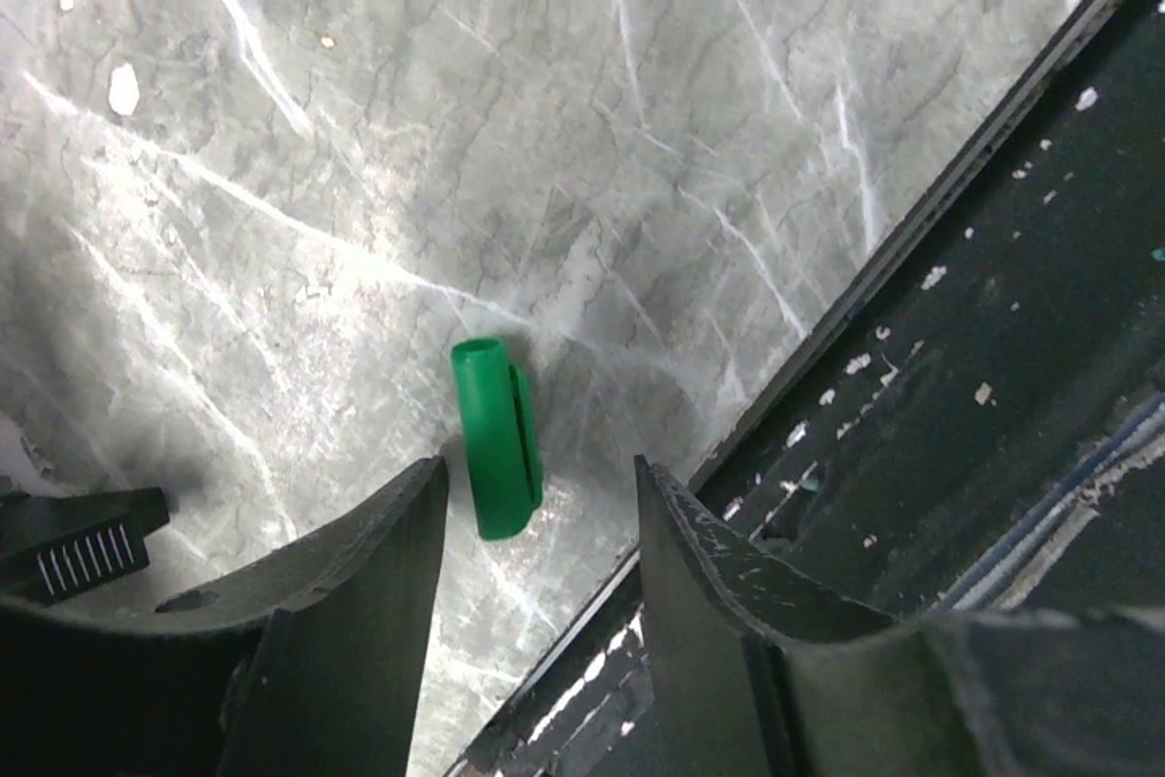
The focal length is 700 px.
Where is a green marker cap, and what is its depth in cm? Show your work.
Location: (495, 439)
Edge pixels: (464, 442), (536, 431)
Size in the image = sqrt((536 - 464)^2 + (442 - 431)^2) = 73 px
Physical size: about 1.5 cm
Distance from the camera = focal length * physical size / size in the image = 700 * 1.5 / 73 = 14.4 cm
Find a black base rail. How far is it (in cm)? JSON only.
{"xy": [1020, 324], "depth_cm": 14.4}
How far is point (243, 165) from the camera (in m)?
0.129
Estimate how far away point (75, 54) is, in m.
0.121
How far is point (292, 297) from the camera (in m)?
0.138
